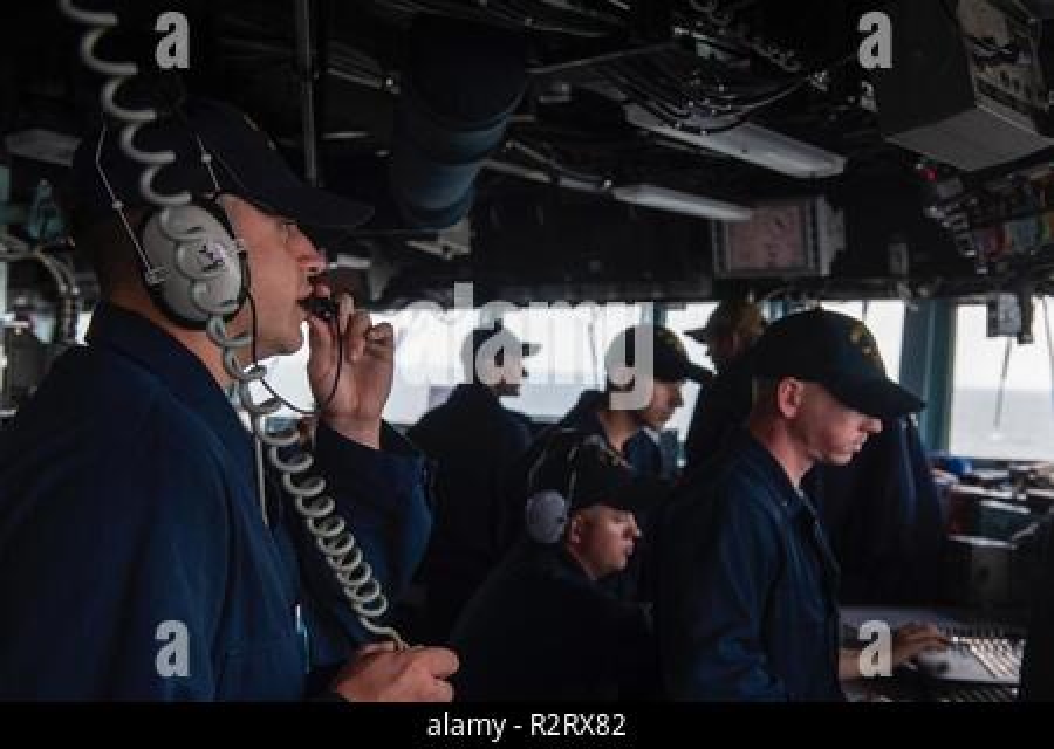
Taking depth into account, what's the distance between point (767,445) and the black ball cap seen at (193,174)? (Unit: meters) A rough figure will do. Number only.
0.9
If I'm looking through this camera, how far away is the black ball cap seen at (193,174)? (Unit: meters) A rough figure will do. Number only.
1.5
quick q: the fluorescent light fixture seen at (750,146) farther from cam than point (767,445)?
yes
